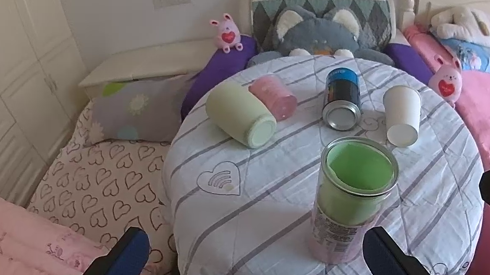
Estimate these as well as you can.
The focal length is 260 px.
When passing the white paper cup @ [402, 121] over to the pale green cup @ [239, 116], does the object travel rightward in the photo?
=> no
If the white paper cup @ [402, 121] were shoved straight away from the pink cup @ [275, 97], which way would it slide in the camera's view, left or right?
=> right
